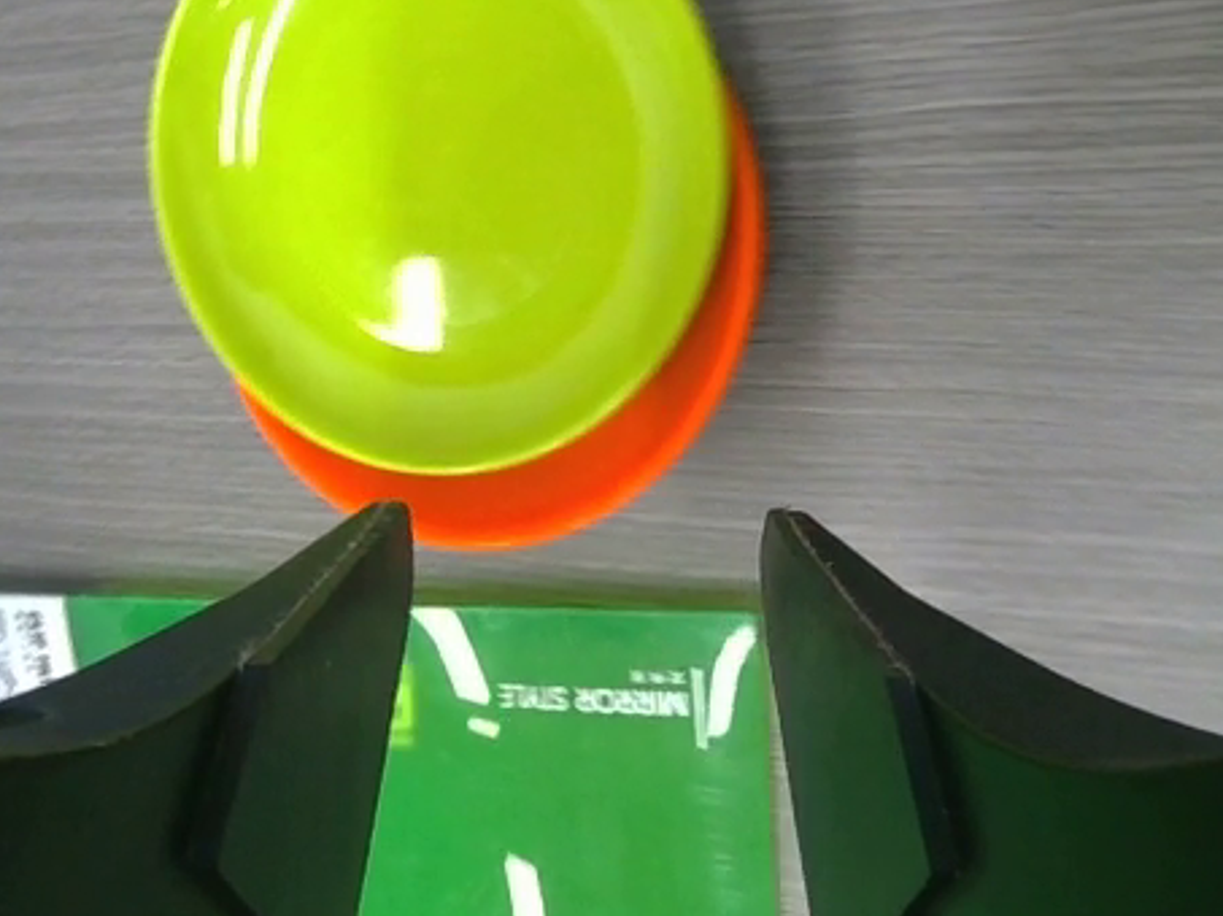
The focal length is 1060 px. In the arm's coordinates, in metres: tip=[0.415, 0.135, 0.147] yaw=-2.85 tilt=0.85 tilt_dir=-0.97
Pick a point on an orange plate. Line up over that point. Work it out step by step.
Orange plate: pixel (533, 501)
Where the gripper would land: (759, 439)
Gap right in the picture ≈ -0.051 m
Gap up in the picture ≈ -0.015 m
Picture right, in the arm's axes = (cos(yaw), sin(yaw)) = (cos(-2.85), sin(-2.85)) = (-0.958, -0.287)
Picture up, in the arm's axes = (-sin(yaw), cos(yaw)) = (0.287, -0.958)
Move = gap right · picture right + gap up · picture up = -0.051 · (-0.958, -0.287) + (-0.015) · (0.287, -0.958) = (0.045, 0.029) m
Target = tip + move = (0.415, 0.135) + (0.045, 0.029) = (0.460, 0.164) m
Length of the move = √(0.045² + 0.029²) = 0.054 m
Lined up already (within 0.02 m)? 0.054 ≥ 0.02, so no
